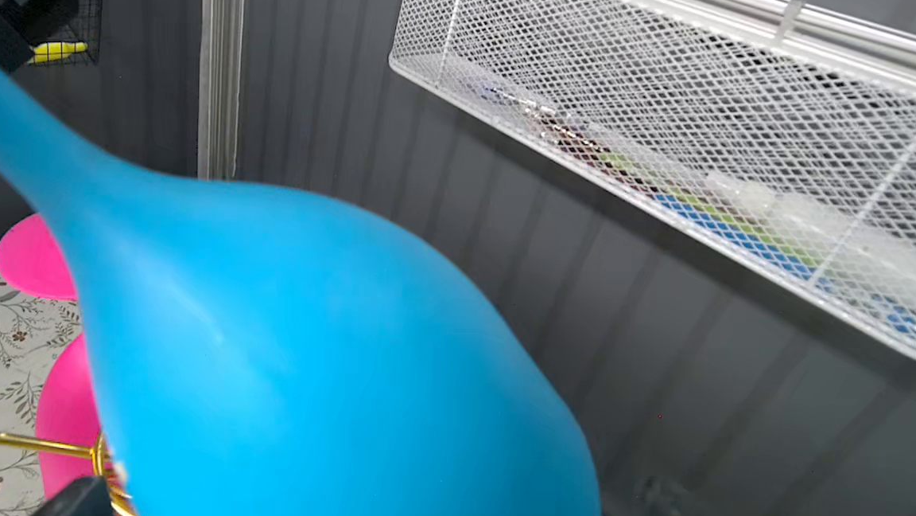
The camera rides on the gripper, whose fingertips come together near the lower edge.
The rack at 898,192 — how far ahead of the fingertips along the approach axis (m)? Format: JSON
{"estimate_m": 0.168}
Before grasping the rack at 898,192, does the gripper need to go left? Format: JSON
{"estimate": false}
